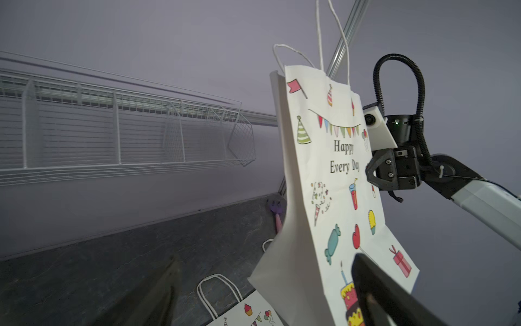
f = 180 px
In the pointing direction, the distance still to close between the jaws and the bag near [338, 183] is 10.6 centimeters.
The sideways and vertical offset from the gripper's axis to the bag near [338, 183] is 8.3 centimeters to the right and 2.3 centimeters down.
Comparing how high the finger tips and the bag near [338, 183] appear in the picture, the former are lower.
